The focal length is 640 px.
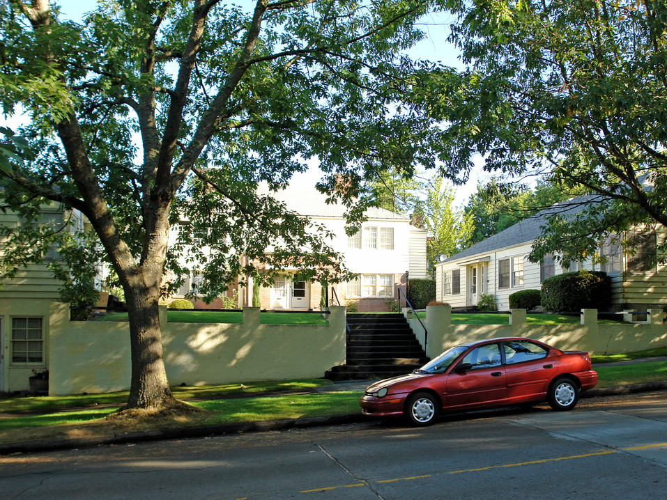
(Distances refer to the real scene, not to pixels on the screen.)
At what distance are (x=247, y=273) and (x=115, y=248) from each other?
13.2 ft

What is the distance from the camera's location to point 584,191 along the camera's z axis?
59.4 ft

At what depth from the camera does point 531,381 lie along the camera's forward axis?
11.2m

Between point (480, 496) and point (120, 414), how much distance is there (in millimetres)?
7746

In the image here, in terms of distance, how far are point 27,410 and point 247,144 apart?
804 centimetres

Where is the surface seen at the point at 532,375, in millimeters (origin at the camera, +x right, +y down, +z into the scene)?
(3573, 2249, 11230)

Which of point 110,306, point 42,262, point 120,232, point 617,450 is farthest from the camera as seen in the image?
point 110,306

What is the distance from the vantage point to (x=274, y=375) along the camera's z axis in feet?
60.9

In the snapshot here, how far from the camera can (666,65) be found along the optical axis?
41.0 ft

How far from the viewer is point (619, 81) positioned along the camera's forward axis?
12.4 m

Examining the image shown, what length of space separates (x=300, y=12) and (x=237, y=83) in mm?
2206

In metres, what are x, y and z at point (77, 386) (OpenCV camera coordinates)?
(-6.82, 3.65, 17.39)

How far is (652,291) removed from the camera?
78.8 feet

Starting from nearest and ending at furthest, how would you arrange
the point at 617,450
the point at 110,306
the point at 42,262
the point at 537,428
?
the point at 617,450, the point at 537,428, the point at 42,262, the point at 110,306

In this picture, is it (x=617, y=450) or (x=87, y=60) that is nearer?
(x=617, y=450)

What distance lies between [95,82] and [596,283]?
19402 millimetres

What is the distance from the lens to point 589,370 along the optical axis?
11.6 metres

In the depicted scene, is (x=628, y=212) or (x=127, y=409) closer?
(x=127, y=409)

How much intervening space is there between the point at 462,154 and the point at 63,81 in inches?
297

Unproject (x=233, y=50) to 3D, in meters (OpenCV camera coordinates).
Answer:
(-2.27, -4.58, 14.74)

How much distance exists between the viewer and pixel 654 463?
7156 millimetres

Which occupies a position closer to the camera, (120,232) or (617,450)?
(617,450)

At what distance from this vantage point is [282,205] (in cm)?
1577
